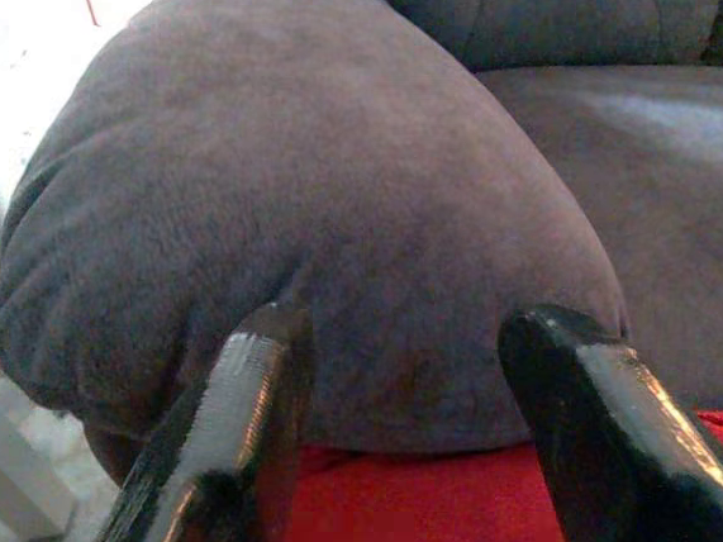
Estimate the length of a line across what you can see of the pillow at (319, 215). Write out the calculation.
Real span ≈ 21.9 cm
Opposite edges: (13, 199), (591, 230)
Span in the image = √((591 - 13)² + (230 - 199)²) = 579 px
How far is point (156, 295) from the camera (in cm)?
13.9
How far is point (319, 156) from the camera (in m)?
0.161
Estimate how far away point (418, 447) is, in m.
0.182
